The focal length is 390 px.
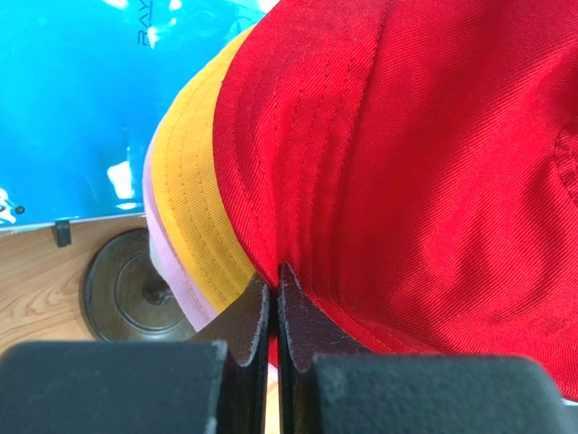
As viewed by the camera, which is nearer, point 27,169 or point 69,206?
point 27,169

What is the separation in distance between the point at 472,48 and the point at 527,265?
76mm

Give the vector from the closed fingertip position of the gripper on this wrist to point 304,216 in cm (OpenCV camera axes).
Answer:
(1.2, -2.0, 0.1)

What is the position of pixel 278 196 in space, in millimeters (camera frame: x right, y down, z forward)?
(-4, -8, 144)

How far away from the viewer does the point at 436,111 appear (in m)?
0.14

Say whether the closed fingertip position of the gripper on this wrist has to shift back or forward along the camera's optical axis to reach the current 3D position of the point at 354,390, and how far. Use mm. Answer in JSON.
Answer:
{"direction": "back", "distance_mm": 118}

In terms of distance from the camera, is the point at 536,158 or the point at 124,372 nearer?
the point at 124,372

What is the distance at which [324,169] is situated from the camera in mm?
148

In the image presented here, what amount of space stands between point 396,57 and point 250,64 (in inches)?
2.07

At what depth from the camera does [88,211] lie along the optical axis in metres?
0.40

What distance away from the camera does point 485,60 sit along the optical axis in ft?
0.43

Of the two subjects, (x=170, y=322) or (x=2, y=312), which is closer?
(x=2, y=312)

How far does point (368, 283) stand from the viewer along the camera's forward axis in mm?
146

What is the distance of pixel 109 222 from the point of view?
0.46 meters

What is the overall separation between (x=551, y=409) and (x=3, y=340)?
1.482ft

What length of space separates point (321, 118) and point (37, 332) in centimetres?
38.5

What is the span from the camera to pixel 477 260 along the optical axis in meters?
0.14

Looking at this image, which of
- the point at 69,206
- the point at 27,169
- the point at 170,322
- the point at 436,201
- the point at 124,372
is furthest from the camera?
the point at 170,322

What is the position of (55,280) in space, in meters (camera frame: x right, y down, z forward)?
(-0.248, 0.068, 0.404)

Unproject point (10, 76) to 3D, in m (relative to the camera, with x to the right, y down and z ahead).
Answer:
(-0.229, -0.116, 0.312)

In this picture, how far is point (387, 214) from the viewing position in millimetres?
142

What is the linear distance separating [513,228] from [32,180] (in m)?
0.38

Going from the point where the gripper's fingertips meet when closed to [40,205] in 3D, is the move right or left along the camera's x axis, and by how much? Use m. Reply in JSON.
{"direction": "left", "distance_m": 0.230}

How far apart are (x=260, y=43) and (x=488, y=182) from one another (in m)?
0.10

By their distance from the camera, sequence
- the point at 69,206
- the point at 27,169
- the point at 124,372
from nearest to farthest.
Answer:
the point at 124,372 < the point at 27,169 < the point at 69,206

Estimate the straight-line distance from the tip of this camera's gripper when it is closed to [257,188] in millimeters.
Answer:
35

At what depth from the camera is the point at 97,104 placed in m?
0.37
